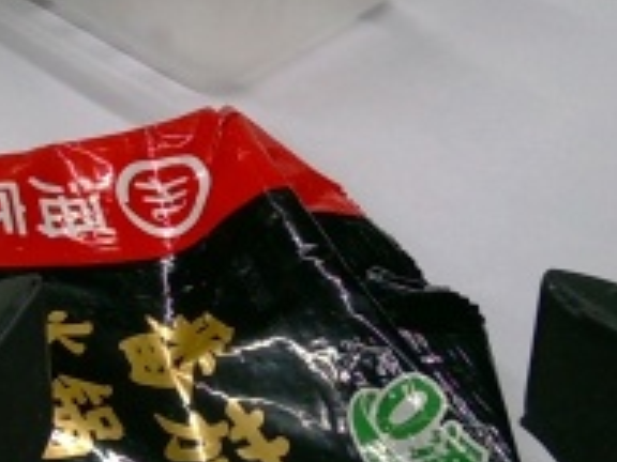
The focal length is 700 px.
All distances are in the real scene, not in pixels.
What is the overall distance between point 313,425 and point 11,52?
210 mm

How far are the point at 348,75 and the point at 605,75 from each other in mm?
110

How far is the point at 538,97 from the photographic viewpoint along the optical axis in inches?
11.40

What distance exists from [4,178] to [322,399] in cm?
9.4

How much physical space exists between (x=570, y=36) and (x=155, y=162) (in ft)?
0.73

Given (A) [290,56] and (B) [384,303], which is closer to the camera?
(B) [384,303]

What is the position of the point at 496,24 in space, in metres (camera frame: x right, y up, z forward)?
(0.084, 0.093, 0.332)

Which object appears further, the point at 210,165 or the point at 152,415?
the point at 210,165

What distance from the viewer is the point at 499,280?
211 mm

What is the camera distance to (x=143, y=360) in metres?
0.15

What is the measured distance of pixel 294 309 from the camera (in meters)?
0.15

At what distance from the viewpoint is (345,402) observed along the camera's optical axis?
0.449 feet

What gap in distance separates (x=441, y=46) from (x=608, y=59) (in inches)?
2.87

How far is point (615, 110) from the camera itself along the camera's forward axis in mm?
290

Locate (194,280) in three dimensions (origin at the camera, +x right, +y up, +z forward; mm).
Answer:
(-27, -12, 162)

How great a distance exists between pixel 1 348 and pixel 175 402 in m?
0.07

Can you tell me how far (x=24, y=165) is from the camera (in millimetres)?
172

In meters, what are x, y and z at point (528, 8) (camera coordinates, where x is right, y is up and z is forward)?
(0.103, 0.105, 0.348)

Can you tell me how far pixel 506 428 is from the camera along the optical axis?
139 millimetres

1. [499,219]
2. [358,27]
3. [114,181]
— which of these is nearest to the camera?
[114,181]

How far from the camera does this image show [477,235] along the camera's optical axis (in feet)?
0.74

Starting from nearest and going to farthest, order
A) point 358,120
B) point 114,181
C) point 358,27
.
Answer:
point 114,181 → point 358,120 → point 358,27

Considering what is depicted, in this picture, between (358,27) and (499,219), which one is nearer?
(499,219)
